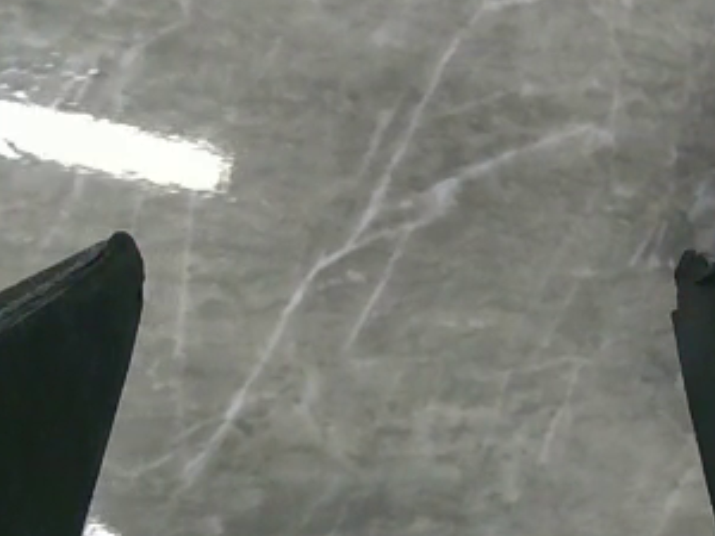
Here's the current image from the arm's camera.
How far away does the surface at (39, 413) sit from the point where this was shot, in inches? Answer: 4.8
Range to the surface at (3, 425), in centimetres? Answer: 11.2
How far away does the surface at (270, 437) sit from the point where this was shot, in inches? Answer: 16.3
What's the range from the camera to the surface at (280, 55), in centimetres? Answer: 41.8
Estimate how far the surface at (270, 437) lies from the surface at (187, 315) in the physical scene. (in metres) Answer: 0.063
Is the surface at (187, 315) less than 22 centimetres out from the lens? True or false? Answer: False
